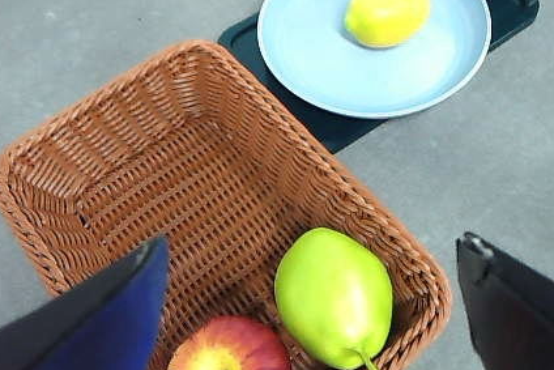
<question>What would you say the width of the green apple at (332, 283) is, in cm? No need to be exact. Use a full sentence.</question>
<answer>The span of the green apple at (332, 283) from edge to edge is 7 cm.</answer>
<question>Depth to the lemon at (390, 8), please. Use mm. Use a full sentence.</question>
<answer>Seen from the camera, the lemon at (390, 8) lies at a depth of 492 mm.</answer>
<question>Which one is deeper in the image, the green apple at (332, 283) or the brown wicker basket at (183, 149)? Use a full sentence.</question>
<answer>Measured from the camera, the farther of the brown wicker basket at (183, 149) and the green apple at (332, 283) is the brown wicker basket.</answer>
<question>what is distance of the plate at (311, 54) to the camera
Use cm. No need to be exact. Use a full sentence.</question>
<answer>The plate at (311, 54) has a depth from the camera of 54 cm.</answer>
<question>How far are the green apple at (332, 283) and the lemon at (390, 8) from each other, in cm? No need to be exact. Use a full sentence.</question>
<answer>A straight line from the green apple at (332, 283) to the lemon at (390, 8) would be 25 cm long.</answer>
